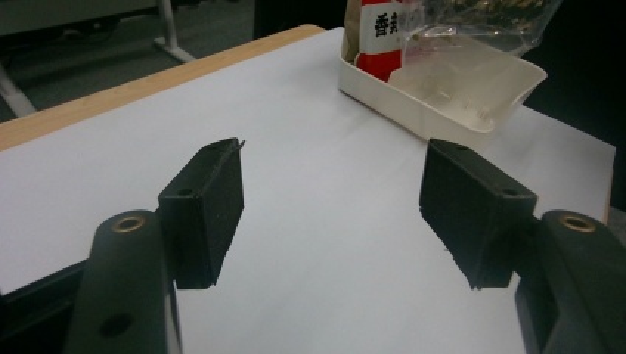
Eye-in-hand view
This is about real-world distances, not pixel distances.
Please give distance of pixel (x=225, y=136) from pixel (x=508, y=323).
About 32.7 centimeters.
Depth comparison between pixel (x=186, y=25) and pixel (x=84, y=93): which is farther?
Pixel (x=186, y=25).
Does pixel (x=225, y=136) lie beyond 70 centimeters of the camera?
No.
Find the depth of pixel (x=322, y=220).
About 30.2 centimeters.
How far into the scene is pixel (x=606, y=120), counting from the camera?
About 51.6 centimeters.
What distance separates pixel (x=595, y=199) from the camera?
About 37.8 centimeters.
